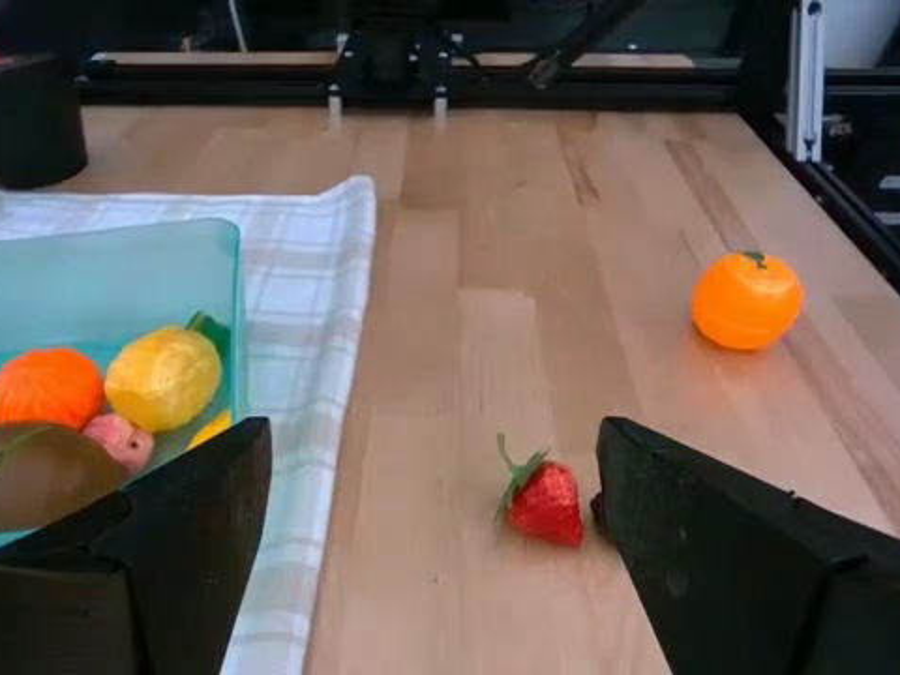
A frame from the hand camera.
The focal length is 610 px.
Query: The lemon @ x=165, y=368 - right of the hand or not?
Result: no
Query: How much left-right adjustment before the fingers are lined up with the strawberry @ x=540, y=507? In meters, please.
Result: right: 0.055 meters
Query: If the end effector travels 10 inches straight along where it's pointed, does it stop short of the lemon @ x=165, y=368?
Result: no
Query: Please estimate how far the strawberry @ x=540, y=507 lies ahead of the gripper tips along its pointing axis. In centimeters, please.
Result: approx. 11.6 centimeters
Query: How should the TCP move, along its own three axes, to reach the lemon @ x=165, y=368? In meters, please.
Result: left: 0.110 meters, down: 0.050 meters, forward: 0.160 meters
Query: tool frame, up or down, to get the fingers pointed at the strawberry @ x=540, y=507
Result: down
